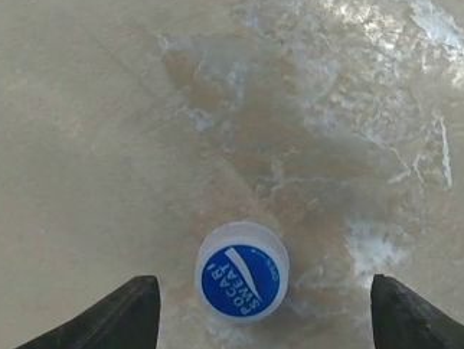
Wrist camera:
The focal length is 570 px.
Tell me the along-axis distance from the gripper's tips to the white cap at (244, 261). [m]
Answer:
0.020
